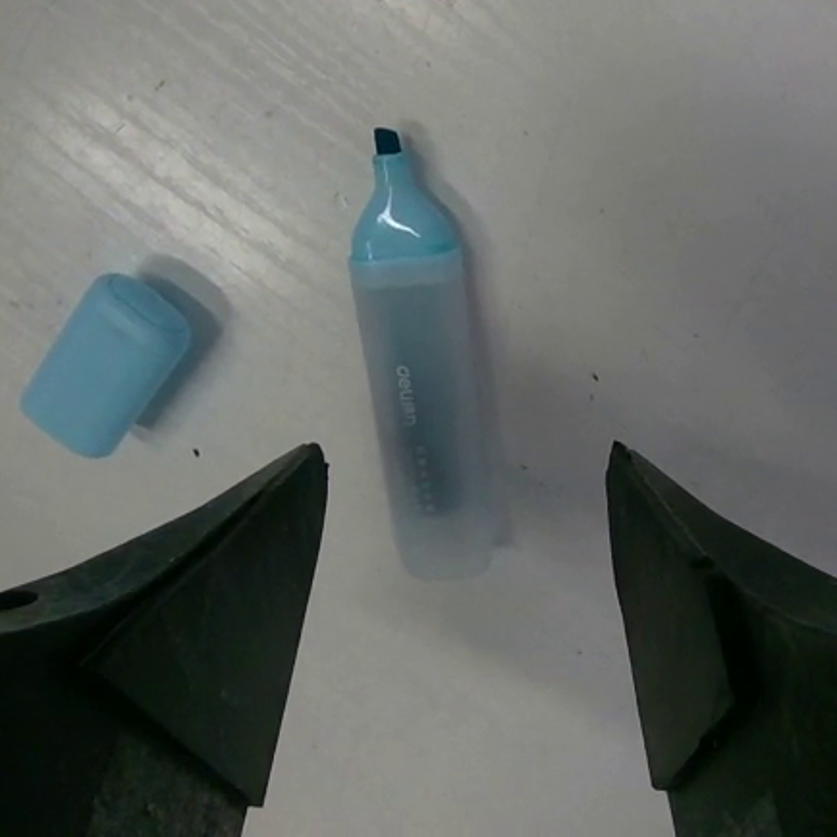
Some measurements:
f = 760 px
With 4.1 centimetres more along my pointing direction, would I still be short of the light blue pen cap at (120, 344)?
No
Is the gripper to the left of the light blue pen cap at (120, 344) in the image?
No
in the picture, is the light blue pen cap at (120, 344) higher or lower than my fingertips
Higher
